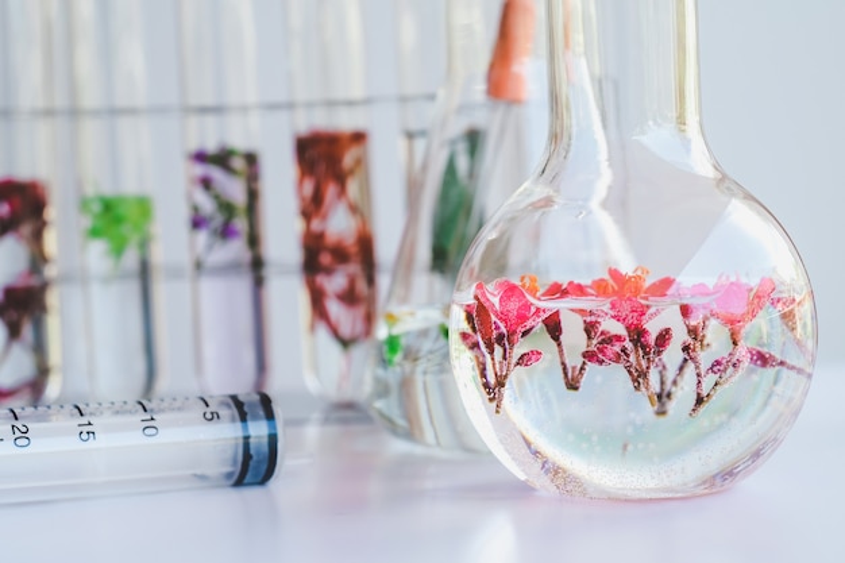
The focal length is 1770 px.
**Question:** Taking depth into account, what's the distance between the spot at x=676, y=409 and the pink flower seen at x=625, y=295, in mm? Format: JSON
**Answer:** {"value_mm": 29}

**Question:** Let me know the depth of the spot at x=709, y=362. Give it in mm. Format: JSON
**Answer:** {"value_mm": 405}

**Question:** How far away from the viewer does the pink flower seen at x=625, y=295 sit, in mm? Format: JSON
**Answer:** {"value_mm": 411}

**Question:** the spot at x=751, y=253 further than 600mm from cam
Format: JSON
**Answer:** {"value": false}

